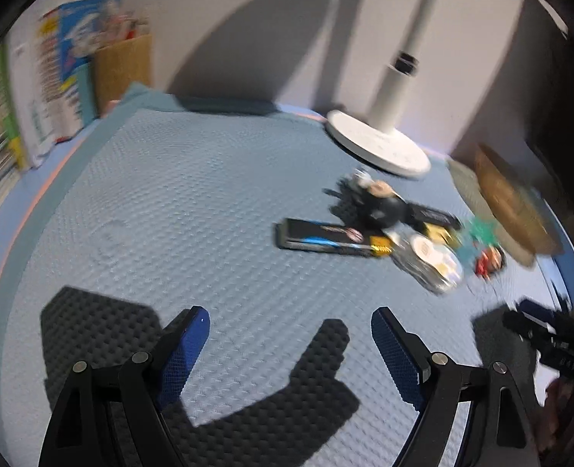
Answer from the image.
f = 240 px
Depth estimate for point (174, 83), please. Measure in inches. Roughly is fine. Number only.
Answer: 12
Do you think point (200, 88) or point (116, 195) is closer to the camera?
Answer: point (116, 195)
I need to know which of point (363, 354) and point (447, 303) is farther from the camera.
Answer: point (447, 303)
